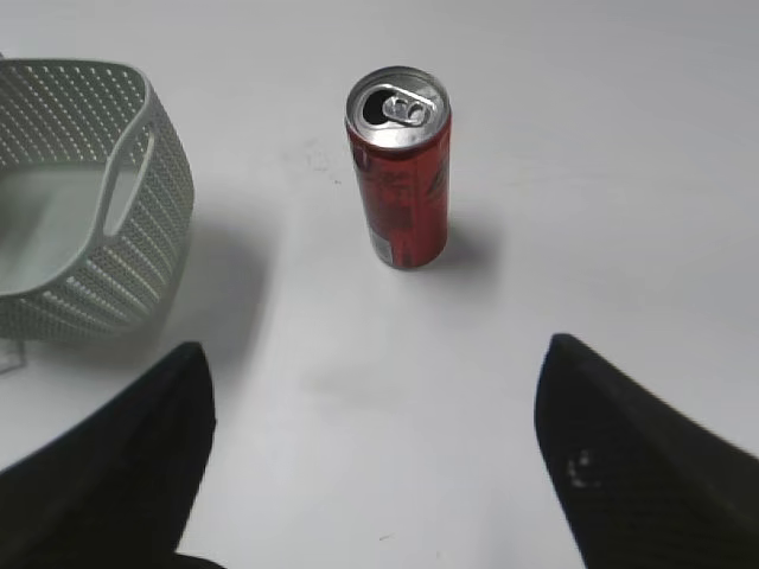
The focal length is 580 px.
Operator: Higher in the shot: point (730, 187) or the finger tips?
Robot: point (730, 187)
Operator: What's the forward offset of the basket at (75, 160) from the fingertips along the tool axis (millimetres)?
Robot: 297 mm
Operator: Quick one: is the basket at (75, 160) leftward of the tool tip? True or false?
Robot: true
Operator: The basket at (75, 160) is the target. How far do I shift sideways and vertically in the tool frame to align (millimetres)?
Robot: 199 mm left, 28 mm down
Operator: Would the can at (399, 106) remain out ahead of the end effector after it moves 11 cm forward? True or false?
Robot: true
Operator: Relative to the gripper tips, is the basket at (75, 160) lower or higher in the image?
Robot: higher
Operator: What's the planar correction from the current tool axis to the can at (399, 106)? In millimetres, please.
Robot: 15 mm right, 25 mm up
